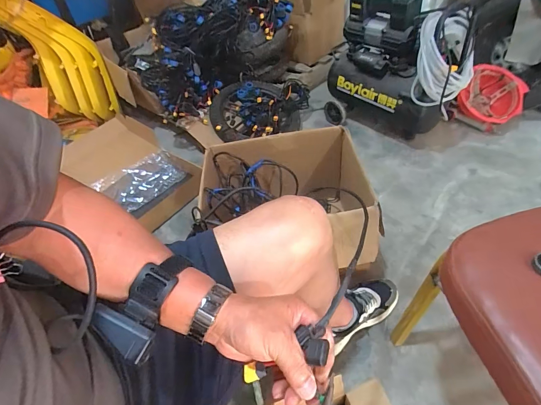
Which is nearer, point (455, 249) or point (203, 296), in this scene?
point (203, 296)

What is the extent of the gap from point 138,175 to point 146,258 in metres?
0.971

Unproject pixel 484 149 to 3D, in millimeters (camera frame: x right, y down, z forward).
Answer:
(823, -205, 1157)

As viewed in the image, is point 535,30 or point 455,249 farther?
point 535,30

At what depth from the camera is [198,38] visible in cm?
130.5

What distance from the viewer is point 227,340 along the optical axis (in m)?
0.312

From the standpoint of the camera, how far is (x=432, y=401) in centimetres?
66.1

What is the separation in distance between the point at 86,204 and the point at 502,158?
1306mm

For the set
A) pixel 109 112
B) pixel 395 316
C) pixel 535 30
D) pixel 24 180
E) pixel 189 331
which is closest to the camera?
pixel 24 180

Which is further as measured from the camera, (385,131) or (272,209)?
(385,131)

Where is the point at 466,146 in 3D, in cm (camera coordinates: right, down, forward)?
(77.0, -21.9, 118.2)

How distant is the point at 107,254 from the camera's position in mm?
312

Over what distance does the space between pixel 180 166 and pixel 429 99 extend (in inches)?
35.91

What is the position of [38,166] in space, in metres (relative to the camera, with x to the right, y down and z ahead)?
(-0.204, -0.032, 0.285)

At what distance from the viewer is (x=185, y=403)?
38.9 centimetres

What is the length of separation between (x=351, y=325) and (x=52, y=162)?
646mm

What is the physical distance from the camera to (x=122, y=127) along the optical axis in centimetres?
134.1

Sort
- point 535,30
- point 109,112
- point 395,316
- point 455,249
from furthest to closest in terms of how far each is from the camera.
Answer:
point 109,112 → point 535,30 → point 395,316 → point 455,249

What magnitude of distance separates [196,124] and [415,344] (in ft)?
3.530

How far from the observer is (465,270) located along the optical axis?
0.394m

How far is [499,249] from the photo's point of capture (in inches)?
15.72

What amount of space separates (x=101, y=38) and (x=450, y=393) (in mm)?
1915

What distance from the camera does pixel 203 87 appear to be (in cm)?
132.1
